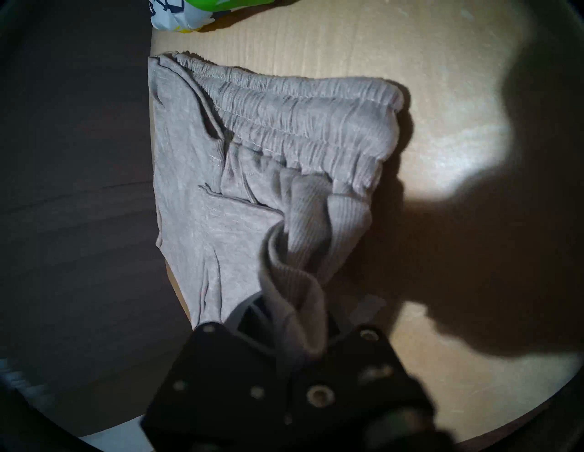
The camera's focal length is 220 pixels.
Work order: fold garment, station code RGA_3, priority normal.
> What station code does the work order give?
RGA_3
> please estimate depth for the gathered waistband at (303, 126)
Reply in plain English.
Somewhere near 11 cm.
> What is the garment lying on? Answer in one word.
Table
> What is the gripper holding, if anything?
It is holding a fold of light grey-beige fabric.
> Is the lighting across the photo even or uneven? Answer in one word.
Uneven
